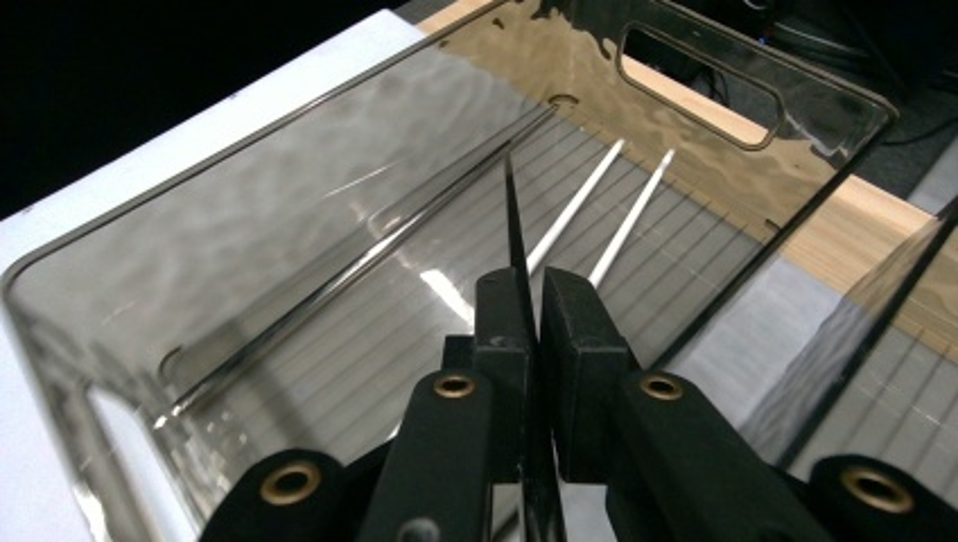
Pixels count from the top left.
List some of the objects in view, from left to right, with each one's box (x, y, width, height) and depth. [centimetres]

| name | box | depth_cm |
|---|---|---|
| clear plastic bin | [5, 0, 890, 540] | 22.9 |
| white chopstick | [526, 140, 98, 136] | 25.8 |
| white chopstick | [590, 149, 86, 140] | 22.7 |

